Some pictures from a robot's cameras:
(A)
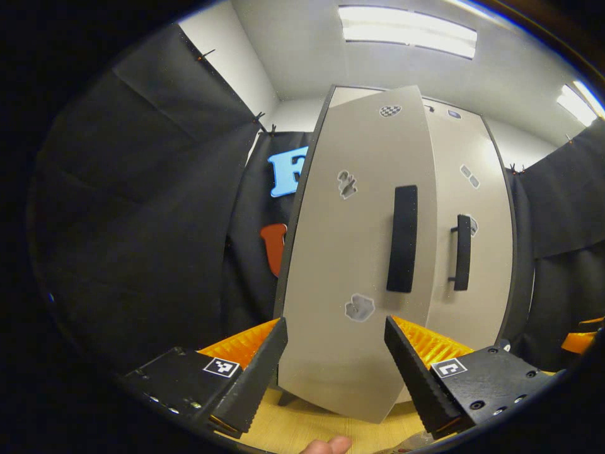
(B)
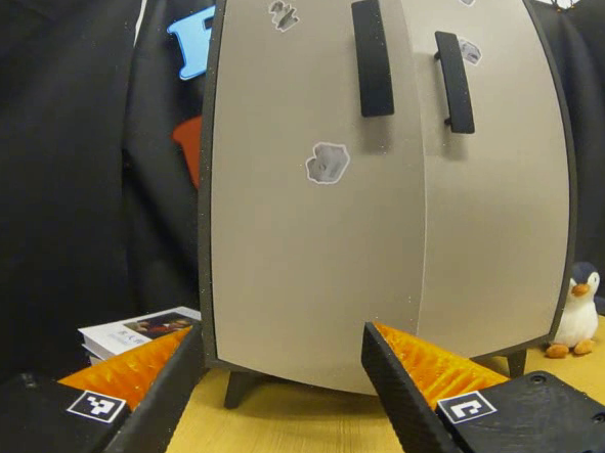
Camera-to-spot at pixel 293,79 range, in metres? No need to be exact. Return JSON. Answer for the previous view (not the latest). {"value_m": 1.63}
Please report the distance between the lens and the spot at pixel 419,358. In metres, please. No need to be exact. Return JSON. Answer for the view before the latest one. {"value_m": 0.07}
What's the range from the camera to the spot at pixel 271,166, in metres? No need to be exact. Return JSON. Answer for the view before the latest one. {"value_m": 0.87}
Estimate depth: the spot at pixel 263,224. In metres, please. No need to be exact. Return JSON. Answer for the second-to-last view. {"value_m": 0.78}
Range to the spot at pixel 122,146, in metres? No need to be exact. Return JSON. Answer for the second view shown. {"value_m": 0.72}
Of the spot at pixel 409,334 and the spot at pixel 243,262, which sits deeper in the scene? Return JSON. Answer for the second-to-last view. {"value": "spot at pixel 243,262"}
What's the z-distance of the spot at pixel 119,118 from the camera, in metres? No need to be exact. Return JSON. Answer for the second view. {"value_m": 0.68}
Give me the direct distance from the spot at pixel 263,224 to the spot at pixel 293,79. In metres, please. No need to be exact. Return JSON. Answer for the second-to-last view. {"value_m": 1.98}
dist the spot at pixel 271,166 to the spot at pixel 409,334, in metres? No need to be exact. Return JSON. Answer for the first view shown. {"value_m": 0.89}
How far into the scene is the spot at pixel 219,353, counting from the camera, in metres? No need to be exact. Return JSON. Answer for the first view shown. {"value_m": 0.08}
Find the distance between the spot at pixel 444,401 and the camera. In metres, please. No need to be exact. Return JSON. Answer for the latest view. {"value_m": 0.08}
